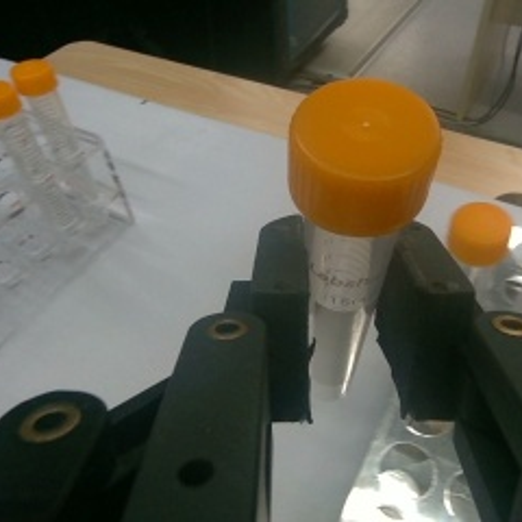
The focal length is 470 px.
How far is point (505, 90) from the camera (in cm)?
163.5
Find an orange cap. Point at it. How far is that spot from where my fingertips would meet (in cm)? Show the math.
Where the fingertips would meet: pixel (345, 288), depth ≈ 11.2 cm
Orange cap: pixel (364, 127), depth ≈ 5.8 cm
Ahead = object depth - fingertip depth = 5.8 - 11.2 = -5.4 cm
Right of the fingertips ≈ -0.2 cm
Down from the fingertips ≈ -2.3 cm
Straight-line distance = √(ahead² + right² + down²) = √((-5.4)² + (-0.2)² + (-2.3)²) = 5.9 cm
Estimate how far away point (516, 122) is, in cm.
160.0
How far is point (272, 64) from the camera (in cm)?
153.0
